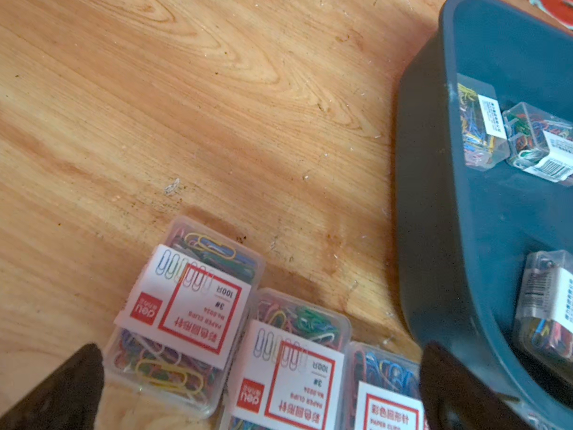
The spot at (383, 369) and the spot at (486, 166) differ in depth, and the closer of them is the spot at (383, 369).
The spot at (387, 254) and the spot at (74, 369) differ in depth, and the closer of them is the spot at (74, 369).
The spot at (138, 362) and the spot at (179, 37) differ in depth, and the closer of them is the spot at (138, 362).
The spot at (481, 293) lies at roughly 145 mm from the camera.
